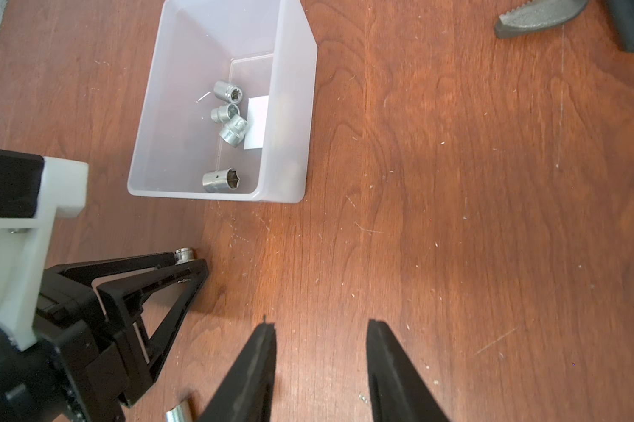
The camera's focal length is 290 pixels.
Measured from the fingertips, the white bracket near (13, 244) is 15.6 cm away.
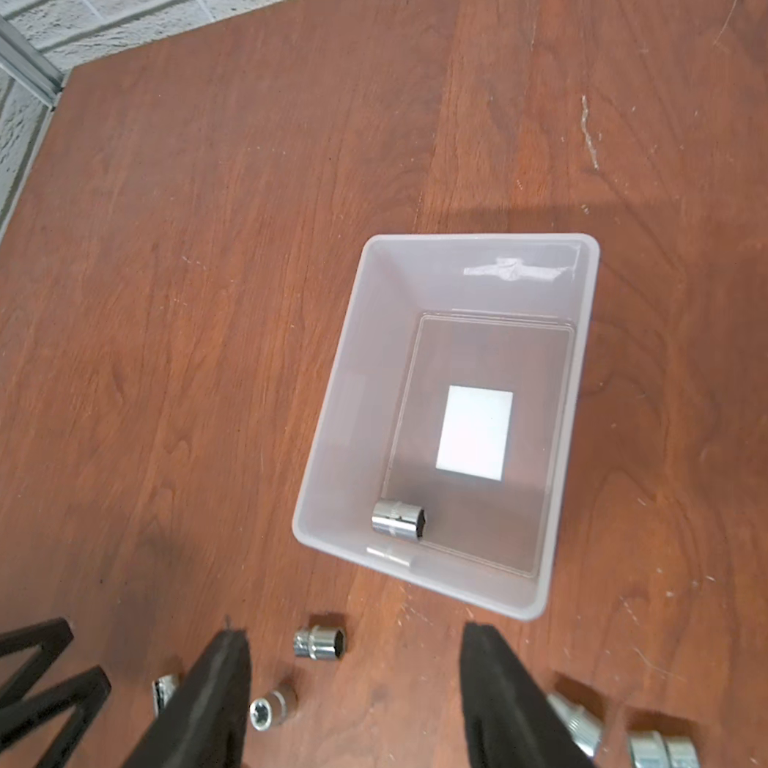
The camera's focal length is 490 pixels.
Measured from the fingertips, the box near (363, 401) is 17.3 cm away.
